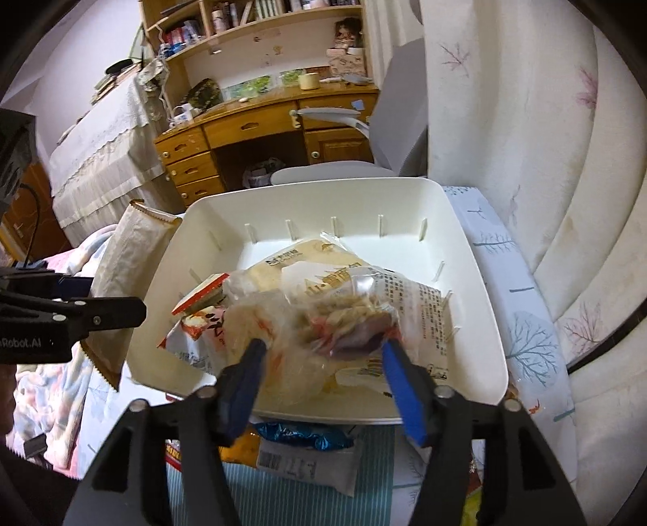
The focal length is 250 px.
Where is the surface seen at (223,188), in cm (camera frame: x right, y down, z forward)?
(-55.9, -49.5, 121.6)

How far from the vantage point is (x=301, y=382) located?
0.514 feet

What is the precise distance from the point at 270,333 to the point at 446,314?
0.171 m

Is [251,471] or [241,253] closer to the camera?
[251,471]

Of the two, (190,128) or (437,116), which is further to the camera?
(190,128)

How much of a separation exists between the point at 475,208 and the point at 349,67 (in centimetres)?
120.6

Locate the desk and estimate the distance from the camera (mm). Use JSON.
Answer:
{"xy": [521, 325], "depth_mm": 213}

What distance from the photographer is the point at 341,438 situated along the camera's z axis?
0.149m

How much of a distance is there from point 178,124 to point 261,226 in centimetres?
130.1

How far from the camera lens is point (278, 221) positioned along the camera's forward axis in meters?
0.315

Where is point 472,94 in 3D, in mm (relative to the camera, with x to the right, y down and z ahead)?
(224, -278, 246)

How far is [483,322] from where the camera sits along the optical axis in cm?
15.1

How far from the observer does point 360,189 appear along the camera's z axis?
0.271m

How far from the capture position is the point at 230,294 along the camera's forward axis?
233 mm

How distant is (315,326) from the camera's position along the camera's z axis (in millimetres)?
176

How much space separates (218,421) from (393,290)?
0.161 meters

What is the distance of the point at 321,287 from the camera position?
0.748 feet
